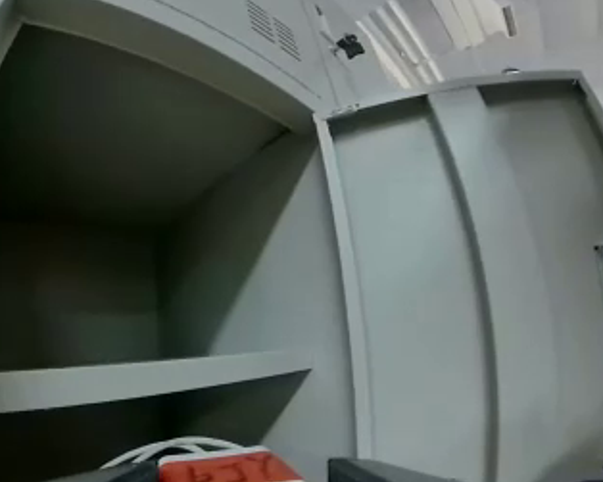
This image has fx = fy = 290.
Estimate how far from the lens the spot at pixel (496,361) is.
Roughly 17.9 centimetres.

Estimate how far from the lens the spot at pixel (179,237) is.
Roughly 46.4 centimetres.

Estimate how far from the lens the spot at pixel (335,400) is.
Roughly 22.9 centimetres.

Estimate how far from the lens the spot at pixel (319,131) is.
Roughly 26.9 centimetres.

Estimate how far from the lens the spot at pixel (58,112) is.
Roughly 19.2 centimetres.

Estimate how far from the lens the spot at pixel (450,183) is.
Roughly 23.2 centimetres.

